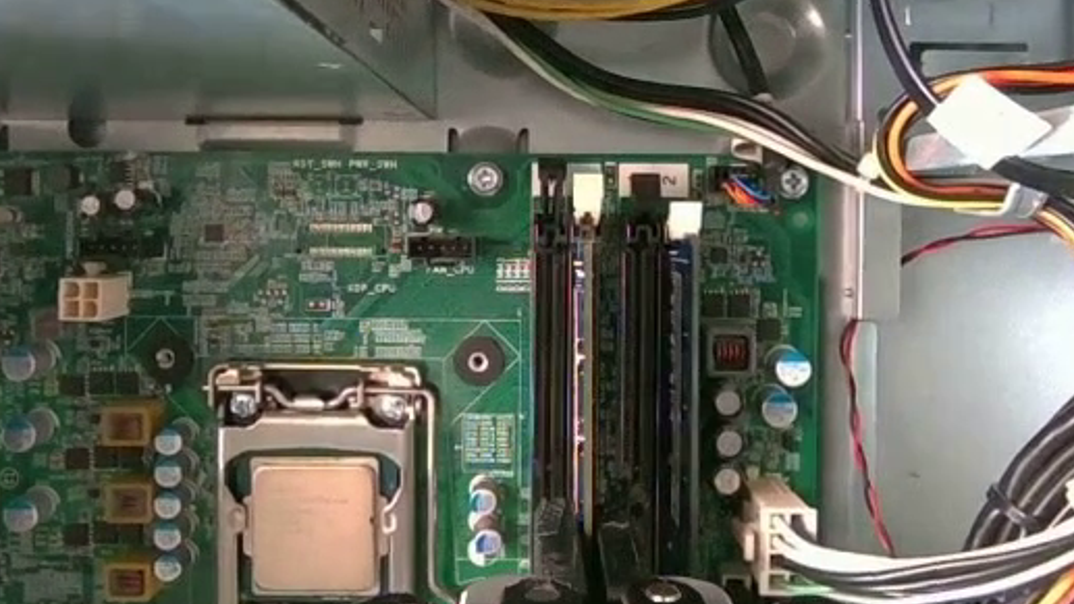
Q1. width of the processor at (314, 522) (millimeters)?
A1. 32 millimeters.

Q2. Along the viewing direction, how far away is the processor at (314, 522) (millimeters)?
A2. 190 millimeters.

